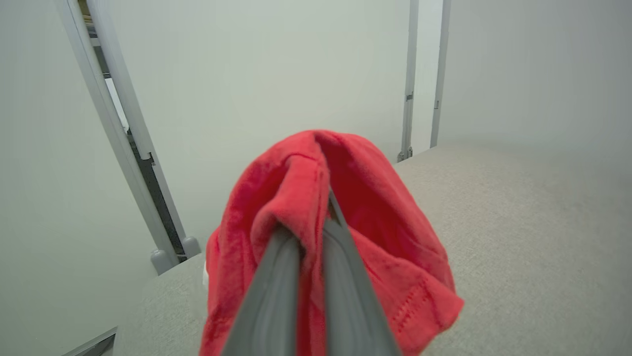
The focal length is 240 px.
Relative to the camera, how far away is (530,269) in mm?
325

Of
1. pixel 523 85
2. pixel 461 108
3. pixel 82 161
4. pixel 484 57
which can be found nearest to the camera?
pixel 82 161

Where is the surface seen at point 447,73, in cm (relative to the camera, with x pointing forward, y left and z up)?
(95.7, -54.4, 42.1)

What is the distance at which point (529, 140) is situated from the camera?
2.581 feet

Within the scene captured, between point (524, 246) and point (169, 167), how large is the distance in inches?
29.11

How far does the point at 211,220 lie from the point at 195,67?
415 millimetres

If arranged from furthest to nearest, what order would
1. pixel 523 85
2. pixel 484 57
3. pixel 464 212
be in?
1. pixel 484 57
2. pixel 523 85
3. pixel 464 212

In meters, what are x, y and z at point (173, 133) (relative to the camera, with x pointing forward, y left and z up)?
(0.578, 0.340, 0.105)

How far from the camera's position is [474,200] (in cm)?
47.5

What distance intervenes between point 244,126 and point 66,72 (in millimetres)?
376

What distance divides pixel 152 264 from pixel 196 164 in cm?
29.5

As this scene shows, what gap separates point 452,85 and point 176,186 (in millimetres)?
1054

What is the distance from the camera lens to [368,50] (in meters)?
0.881

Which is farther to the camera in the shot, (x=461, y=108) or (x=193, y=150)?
(x=461, y=108)

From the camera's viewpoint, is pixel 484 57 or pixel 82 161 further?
pixel 484 57

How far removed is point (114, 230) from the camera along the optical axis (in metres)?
0.560

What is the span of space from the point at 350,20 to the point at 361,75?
186 mm

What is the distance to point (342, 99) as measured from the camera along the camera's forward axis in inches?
34.66

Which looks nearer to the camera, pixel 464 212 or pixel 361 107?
pixel 464 212

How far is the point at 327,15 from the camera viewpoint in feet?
2.402

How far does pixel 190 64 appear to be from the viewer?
21.82 inches

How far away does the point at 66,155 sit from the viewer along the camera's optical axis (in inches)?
18.44

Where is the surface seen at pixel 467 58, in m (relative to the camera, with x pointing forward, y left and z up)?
(0.871, -0.574, 0.442)
